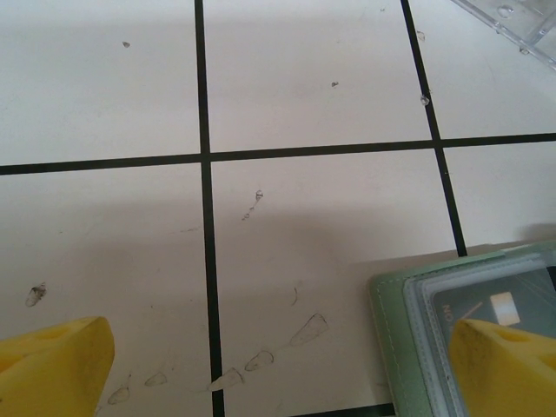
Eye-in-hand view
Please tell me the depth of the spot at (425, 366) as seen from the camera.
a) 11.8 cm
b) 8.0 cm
a)
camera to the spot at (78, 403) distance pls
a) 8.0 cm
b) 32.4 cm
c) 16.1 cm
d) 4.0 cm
a)
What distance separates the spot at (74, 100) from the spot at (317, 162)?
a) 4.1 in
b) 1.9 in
a)
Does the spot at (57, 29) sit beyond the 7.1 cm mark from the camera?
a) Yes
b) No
a)
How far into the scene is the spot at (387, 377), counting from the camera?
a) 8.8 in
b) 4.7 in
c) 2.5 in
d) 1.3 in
b)
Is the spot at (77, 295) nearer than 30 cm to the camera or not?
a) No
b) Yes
b)
